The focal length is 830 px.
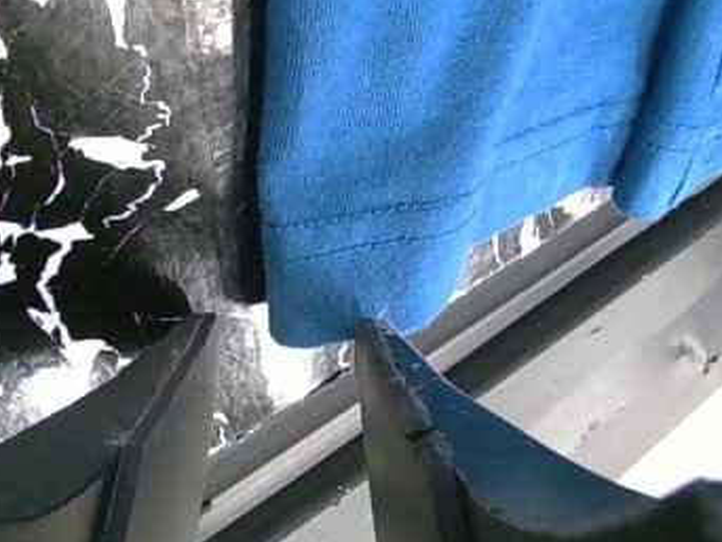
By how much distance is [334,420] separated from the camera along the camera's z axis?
204 mm

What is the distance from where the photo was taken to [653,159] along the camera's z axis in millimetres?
203

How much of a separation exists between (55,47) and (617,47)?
5.09 inches

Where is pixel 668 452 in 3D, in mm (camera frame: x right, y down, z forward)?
(139, 82, 391)

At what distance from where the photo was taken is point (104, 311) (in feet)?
0.436

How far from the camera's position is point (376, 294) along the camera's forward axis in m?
0.159

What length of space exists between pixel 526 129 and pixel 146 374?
106 millimetres

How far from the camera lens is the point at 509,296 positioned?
0.231 meters

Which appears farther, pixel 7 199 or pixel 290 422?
pixel 290 422

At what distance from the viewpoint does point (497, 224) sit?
0.193 meters

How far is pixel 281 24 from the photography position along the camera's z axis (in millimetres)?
124

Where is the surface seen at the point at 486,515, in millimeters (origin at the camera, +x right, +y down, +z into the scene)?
(10, 19, 65)

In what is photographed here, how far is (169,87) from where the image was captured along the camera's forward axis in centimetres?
12.0

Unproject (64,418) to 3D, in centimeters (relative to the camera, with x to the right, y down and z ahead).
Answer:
(-3.4, 1.7, 9.2)

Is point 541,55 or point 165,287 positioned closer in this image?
point 165,287

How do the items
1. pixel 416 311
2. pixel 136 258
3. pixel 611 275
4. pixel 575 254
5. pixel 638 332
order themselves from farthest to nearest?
pixel 638 332 > pixel 611 275 > pixel 575 254 > pixel 416 311 > pixel 136 258

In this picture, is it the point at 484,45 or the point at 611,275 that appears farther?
the point at 611,275

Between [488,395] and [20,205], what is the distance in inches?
6.32

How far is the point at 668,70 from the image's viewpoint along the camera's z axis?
0.193 metres

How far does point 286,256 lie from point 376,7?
46 mm

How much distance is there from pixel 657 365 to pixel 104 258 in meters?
0.248

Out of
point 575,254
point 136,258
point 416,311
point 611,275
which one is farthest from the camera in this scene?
point 611,275

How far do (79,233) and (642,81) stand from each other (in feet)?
0.455
